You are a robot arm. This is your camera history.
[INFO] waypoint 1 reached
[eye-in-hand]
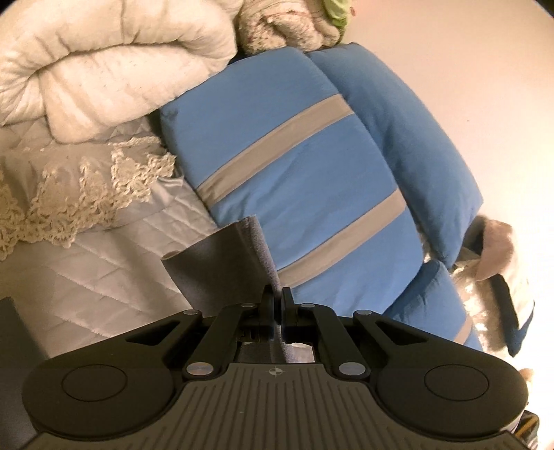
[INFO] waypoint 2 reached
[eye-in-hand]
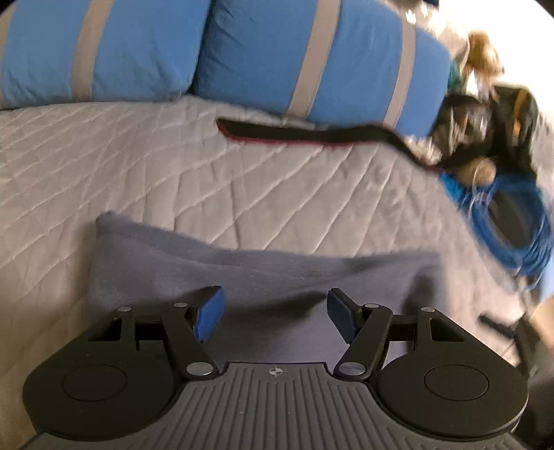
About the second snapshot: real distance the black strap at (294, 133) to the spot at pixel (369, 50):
9.8 inches
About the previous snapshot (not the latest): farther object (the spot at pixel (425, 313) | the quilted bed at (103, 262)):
the spot at pixel (425, 313)
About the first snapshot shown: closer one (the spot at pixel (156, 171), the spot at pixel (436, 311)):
the spot at pixel (156, 171)
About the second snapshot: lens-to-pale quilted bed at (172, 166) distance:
10.8 inches
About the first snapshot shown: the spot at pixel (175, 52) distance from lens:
11.6 inches
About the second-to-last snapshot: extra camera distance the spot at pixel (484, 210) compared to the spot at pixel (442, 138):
5.3 inches
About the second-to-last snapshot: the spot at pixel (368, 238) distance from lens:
17.6 inches
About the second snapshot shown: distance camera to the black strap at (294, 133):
16.4 inches
